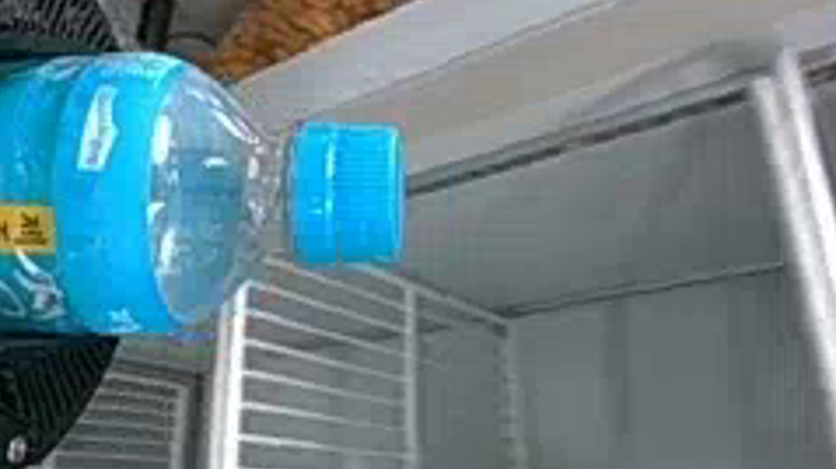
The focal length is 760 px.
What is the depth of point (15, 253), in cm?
14.8
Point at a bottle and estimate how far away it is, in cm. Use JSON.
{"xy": [57, 197], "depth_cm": 14.5}
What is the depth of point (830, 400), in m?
0.23
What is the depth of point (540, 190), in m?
0.42
